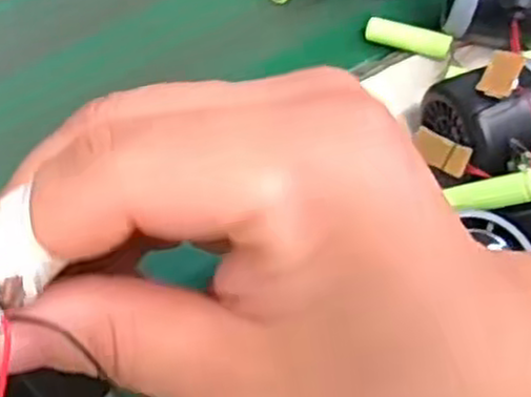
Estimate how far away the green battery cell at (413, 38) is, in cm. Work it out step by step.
Endpoints: (364, 29), (451, 49)
Real span ≈ 5.2 cm
Span in the image = √((451 − 364)² + (49 − 29)²) = 89 px
Focal length ≈ 760 px
Distance = focal length × real span ÷ span in the image = 760 × 5.2 ÷ 89 = 44.4 cm
